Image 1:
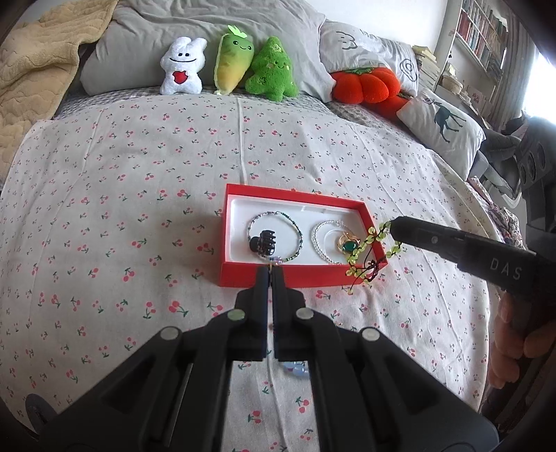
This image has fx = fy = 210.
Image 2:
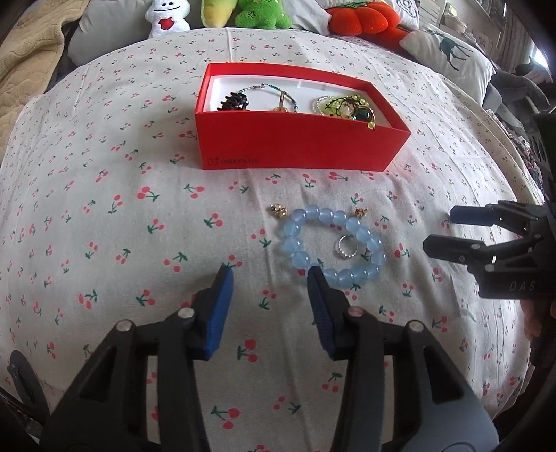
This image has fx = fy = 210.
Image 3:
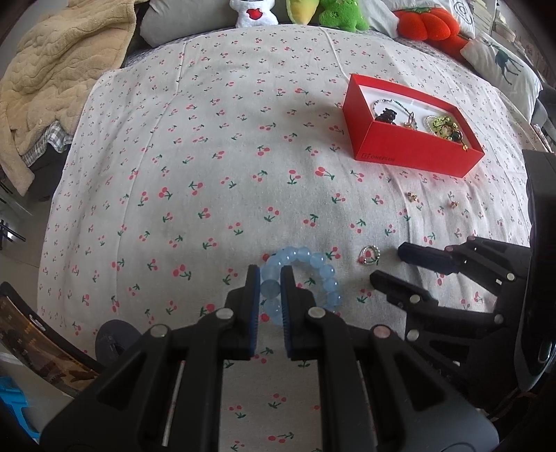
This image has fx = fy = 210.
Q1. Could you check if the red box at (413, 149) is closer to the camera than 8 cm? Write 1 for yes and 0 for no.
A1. 0

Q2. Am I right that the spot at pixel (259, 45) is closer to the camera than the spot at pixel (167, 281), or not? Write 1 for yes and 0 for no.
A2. 0

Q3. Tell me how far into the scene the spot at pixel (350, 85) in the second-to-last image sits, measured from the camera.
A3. 19.0 cm.

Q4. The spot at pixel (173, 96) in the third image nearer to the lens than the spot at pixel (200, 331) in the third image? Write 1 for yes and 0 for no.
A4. 0

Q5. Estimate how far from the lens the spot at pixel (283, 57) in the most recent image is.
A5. 29.6 cm.

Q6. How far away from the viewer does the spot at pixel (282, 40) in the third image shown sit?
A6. 30.4 cm.

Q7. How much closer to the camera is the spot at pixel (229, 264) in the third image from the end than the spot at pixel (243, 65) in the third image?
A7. 12.8 cm.

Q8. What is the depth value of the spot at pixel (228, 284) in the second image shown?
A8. 10.5 cm.

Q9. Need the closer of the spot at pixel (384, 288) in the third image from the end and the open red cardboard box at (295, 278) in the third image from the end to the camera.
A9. The open red cardboard box at (295, 278) in the third image from the end.

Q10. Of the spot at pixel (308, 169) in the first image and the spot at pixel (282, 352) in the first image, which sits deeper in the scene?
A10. The spot at pixel (308, 169) in the first image.

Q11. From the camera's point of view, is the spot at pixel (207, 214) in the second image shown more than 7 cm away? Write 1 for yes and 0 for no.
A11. 1

